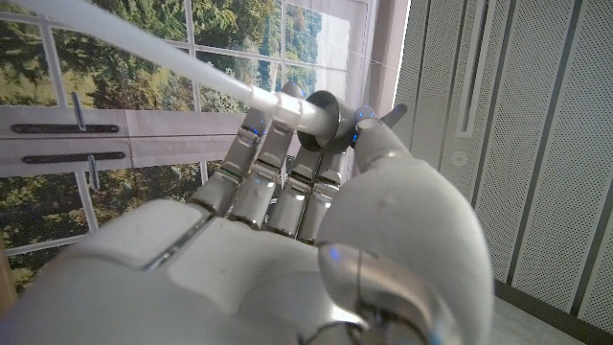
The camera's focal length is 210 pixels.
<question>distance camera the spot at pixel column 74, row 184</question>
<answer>Estimated at 37.5 centimeters.</answer>
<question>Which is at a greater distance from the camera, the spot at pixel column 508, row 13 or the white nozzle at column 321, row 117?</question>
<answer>Looks like the spot at pixel column 508, row 13.</answer>
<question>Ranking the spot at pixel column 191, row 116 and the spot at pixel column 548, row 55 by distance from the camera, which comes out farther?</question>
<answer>Farther: the spot at pixel column 548, row 55</answer>
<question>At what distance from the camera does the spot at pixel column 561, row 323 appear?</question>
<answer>Depth: 88.4 centimeters.</answer>
